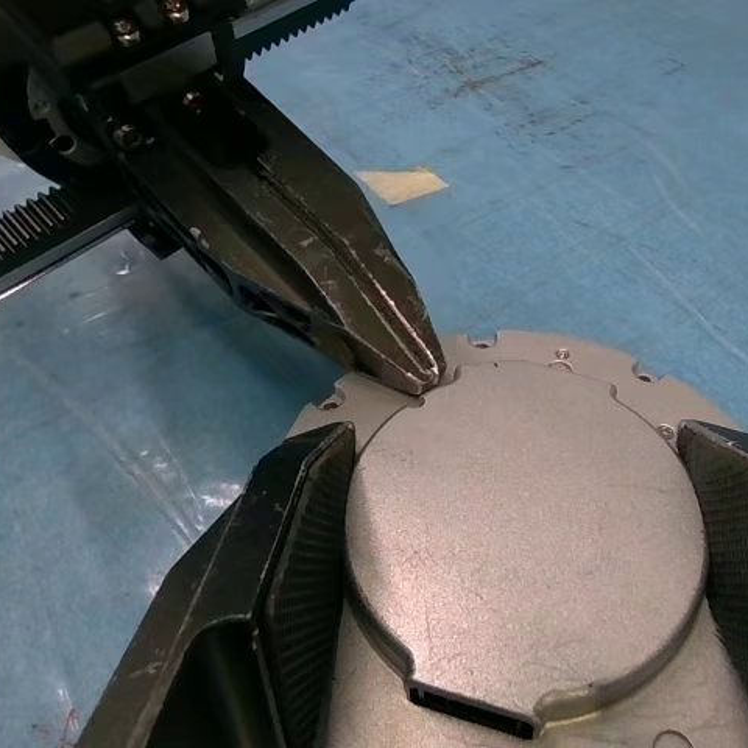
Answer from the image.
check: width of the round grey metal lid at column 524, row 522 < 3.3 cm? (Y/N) N.
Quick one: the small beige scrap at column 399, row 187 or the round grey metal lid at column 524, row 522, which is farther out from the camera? The small beige scrap, by depth.
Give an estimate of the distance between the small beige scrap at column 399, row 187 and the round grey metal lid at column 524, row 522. Approximately 0.169 m.
